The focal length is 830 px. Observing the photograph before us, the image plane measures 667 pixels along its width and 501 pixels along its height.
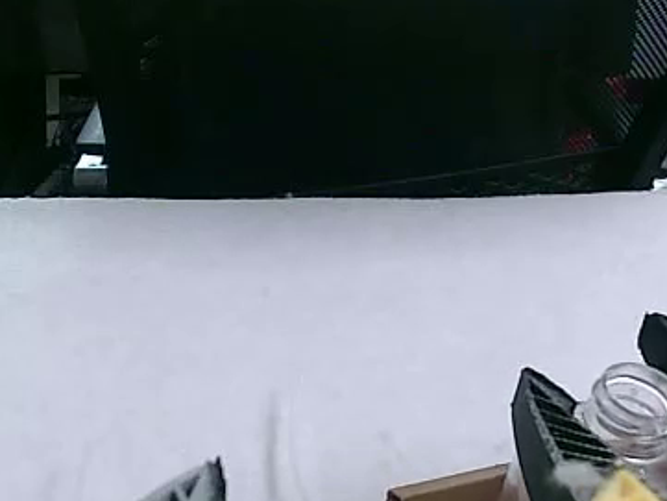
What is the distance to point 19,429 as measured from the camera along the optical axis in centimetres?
34.0

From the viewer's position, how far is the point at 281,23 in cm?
56.4

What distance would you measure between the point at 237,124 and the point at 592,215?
0.262 m

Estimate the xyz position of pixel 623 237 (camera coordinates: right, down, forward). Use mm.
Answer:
(161, -7, 475)

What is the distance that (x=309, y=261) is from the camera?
1.454 ft

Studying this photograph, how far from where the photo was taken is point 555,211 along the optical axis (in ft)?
1.616

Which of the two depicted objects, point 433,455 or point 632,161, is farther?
point 632,161

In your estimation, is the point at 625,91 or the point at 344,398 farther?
the point at 625,91

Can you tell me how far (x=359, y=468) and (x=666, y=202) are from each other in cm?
28.1

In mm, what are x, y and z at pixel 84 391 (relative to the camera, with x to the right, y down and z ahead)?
(-110, 62, 359)

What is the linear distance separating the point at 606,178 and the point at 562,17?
5.60 inches

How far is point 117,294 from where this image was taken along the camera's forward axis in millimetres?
414

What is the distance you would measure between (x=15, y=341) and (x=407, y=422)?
18.6 centimetres

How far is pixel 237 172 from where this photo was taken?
25.23 inches

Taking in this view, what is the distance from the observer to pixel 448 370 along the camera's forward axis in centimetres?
38.1

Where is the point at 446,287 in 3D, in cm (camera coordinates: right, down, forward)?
(5.8, 1.9, 43.0)

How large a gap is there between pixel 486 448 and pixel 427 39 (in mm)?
313

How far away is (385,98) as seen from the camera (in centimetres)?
59.8

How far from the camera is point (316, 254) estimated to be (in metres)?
0.448

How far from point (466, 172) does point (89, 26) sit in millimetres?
289

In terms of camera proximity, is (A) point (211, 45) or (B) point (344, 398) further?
(A) point (211, 45)
